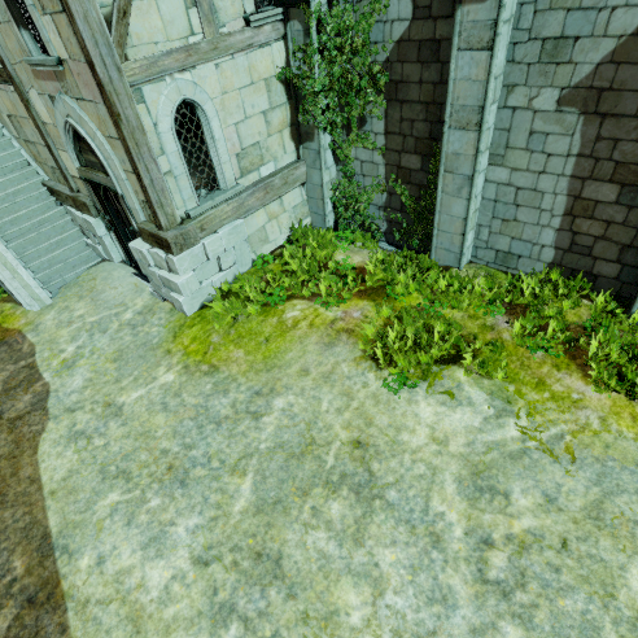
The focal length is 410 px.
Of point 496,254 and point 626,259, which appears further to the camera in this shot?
point 496,254

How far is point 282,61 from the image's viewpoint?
9.17m

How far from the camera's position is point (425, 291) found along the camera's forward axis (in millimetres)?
8227

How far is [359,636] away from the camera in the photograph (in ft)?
14.6

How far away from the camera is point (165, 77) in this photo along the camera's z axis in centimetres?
745

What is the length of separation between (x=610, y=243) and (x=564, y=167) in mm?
1491

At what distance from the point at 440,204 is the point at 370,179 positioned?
2098 mm

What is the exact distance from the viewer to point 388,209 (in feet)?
31.5

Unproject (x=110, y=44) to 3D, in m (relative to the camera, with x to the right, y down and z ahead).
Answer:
(-3.23, -4.21, 6.59)

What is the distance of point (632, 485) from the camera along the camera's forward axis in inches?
197

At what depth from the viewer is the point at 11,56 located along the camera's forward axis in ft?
28.7

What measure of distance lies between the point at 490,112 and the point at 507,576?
6.98 metres

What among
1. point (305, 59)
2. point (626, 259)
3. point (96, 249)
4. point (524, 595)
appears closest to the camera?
point (524, 595)

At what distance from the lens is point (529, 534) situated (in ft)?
15.8

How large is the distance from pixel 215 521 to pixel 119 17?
7709 millimetres

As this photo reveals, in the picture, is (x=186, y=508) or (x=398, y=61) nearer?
(x=186, y=508)

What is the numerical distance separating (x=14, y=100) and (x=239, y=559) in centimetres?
1152

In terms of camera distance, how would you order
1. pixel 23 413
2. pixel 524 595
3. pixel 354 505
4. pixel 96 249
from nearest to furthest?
pixel 524 595
pixel 354 505
pixel 23 413
pixel 96 249

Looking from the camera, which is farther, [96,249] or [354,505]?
[96,249]

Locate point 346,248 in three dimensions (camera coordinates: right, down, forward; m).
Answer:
(0.65, -1.66, 10.09)

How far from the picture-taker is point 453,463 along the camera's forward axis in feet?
18.6

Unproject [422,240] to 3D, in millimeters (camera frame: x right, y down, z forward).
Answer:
(2331, -1753, 9608)

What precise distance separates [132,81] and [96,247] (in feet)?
18.1
